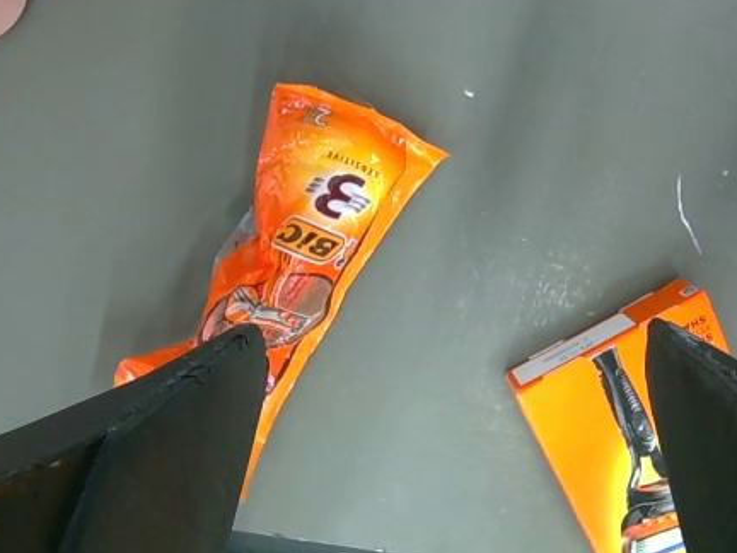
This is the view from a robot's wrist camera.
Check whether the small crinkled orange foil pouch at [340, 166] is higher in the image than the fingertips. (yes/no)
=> yes
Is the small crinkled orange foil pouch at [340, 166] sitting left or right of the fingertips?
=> left
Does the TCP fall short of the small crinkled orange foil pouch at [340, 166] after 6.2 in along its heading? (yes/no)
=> no
